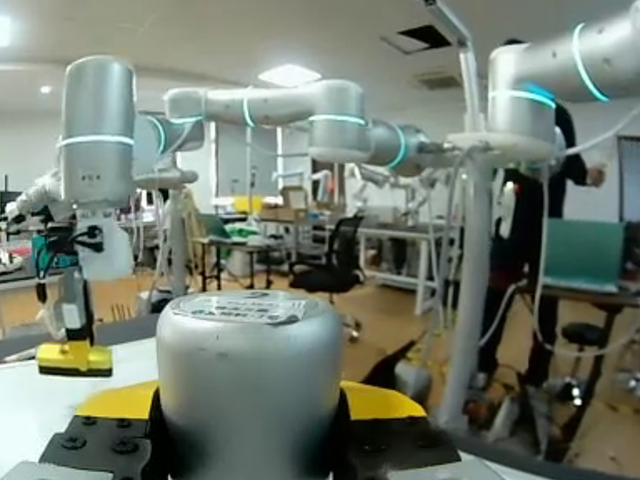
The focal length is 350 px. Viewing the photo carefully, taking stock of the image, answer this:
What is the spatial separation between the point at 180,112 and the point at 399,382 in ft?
3.921

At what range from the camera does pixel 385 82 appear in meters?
4.408

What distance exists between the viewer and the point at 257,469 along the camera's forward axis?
70mm

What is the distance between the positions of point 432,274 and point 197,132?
9.692 feet

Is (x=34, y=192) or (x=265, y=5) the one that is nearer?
(x=34, y=192)

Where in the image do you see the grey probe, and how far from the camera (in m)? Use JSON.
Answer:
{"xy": [250, 389], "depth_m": 0.070}

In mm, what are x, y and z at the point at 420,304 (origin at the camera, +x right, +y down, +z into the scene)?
(931, 577, 3099)

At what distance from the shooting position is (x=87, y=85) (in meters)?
0.322

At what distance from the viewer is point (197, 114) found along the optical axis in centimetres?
79.0

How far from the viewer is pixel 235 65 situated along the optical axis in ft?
12.146

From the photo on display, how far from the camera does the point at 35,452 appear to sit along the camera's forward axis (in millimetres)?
259

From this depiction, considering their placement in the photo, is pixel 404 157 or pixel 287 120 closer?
pixel 287 120

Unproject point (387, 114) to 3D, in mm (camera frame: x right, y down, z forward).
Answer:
(1124, -1971, 5307)

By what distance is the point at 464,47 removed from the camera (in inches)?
36.28

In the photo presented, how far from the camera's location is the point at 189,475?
7.2 centimetres

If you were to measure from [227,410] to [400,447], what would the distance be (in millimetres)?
41

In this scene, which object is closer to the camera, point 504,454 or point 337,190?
point 504,454

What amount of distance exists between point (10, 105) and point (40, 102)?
489mm
